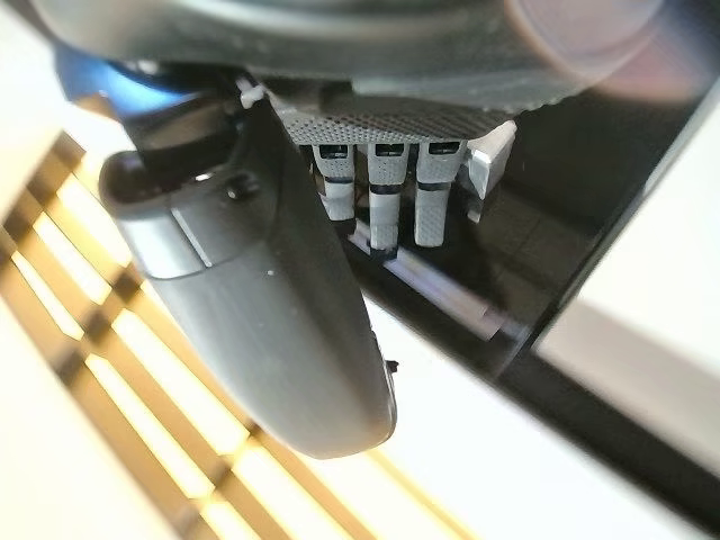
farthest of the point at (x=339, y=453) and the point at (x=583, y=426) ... The point at (x=583, y=426).
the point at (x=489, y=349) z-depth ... 153 millimetres.
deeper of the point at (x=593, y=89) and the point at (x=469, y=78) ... The point at (x=593, y=89).
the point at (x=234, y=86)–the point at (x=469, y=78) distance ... 35 millimetres.
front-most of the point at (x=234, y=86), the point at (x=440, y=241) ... The point at (x=234, y=86).
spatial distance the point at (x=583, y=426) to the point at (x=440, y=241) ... 97 millimetres.
